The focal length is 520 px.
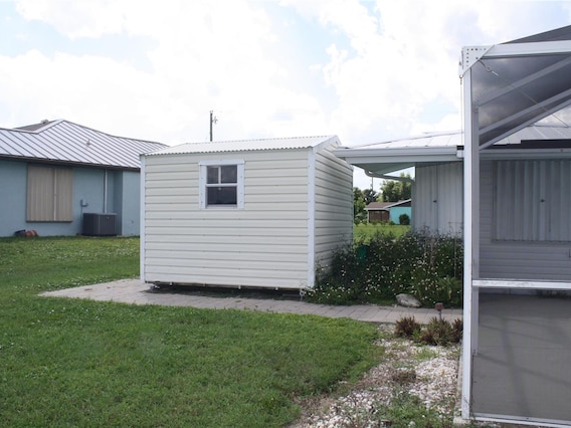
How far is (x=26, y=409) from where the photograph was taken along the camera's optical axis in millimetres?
3783

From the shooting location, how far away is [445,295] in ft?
24.7

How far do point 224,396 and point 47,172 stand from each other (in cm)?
1667

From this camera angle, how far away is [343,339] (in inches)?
220

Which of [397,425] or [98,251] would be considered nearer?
[397,425]

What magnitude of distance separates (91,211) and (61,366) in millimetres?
16413

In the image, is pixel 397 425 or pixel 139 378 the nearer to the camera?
pixel 397 425

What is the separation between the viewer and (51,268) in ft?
39.8

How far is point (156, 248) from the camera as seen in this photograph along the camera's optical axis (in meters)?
9.46

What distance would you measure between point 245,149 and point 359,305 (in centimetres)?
324

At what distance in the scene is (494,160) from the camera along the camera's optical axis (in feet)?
27.2

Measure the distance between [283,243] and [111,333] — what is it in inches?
136

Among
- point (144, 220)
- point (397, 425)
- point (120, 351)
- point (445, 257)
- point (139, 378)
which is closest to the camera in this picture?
point (397, 425)

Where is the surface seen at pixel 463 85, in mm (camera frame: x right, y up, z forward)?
(1228, 882, 3555)

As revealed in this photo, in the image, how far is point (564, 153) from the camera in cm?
766

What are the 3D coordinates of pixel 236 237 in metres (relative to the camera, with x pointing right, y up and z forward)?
(-0.83, -0.40, 8.88)

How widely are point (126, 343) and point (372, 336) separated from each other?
8.74 feet

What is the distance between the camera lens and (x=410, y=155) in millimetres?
8318

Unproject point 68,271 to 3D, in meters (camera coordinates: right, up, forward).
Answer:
(-4.82, -1.29, 11.69)

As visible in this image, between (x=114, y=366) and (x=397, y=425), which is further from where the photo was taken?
(x=114, y=366)

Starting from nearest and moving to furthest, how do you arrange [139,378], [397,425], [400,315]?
[397,425]
[139,378]
[400,315]

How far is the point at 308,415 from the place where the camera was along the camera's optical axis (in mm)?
3759

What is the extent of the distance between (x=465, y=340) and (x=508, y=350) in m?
1.76
